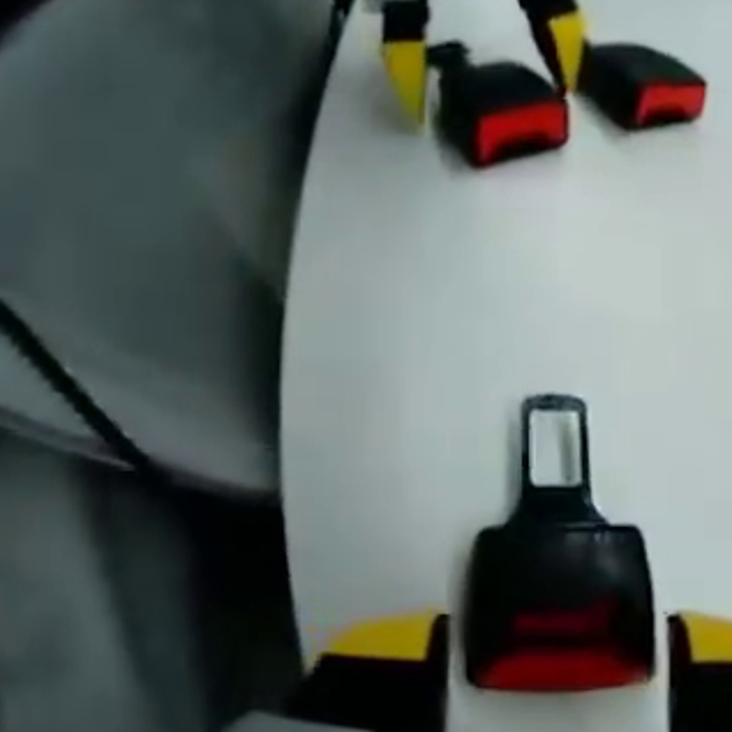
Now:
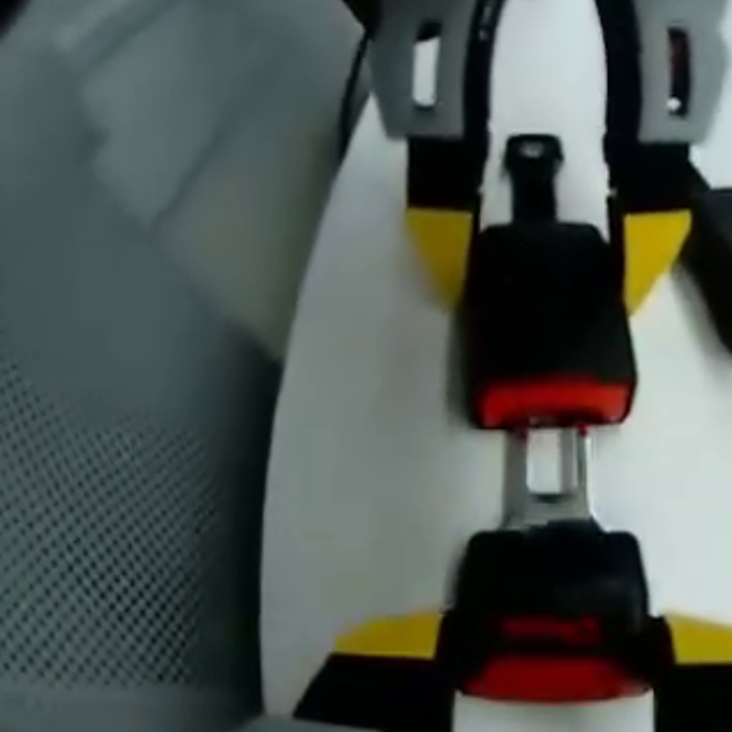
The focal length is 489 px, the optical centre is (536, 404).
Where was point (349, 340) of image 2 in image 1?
[352, 153]
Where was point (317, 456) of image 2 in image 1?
[334, 213]
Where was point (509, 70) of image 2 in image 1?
[446, 8]
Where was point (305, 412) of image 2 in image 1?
[323, 194]
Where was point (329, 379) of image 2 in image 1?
[339, 174]
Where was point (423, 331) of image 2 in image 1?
[405, 140]
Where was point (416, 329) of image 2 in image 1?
[400, 139]
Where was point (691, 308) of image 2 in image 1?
[592, 110]
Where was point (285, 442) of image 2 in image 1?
[307, 213]
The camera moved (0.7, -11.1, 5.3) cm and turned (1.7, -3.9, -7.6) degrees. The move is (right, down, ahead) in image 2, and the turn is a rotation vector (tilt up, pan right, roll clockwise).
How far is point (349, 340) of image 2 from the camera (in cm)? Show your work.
Match in image 1: (352, 153)
Lens distortion: too large to triangulate
Estimated depth ≈ 17.4 cm
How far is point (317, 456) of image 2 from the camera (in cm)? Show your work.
Match in image 1: (334, 213)
Lens distortion: too large to triangulate
Estimated depth ≈ 15.5 cm
